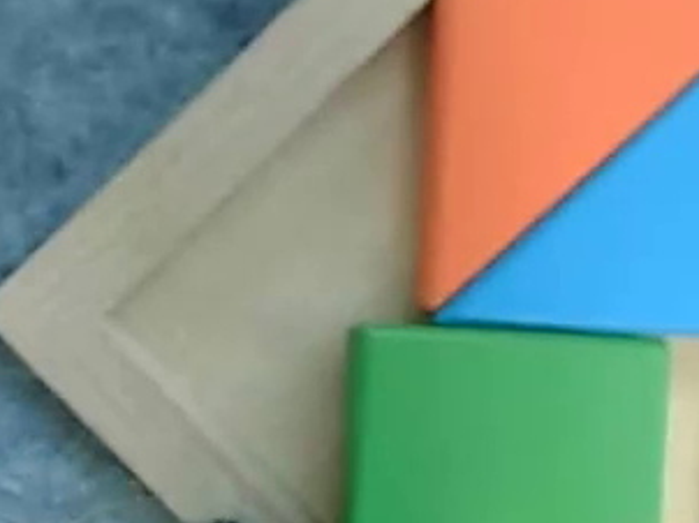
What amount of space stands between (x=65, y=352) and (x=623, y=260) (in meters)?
0.063

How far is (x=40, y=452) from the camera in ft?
0.405

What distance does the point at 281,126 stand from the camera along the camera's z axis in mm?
114

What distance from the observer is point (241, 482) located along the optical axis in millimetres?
120

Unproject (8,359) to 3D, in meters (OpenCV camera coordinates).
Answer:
(-0.041, 0.012, 0.122)

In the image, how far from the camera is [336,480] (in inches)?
4.85

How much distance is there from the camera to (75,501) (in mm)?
124

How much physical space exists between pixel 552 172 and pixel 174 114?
0.043 meters

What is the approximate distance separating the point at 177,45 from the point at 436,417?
0.051m

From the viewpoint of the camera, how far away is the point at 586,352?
0.380ft

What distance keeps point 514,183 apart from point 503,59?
1.3 cm

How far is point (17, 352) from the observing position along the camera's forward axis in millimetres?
116

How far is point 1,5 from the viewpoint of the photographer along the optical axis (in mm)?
120

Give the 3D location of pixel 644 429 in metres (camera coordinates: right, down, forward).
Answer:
(0.033, 0.019, 0.117)

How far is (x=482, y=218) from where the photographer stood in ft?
0.375

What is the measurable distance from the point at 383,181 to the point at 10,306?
1.74 inches

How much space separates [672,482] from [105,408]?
6.8cm

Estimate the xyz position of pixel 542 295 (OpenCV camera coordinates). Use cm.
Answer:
(2.1, 0.4, 11.5)
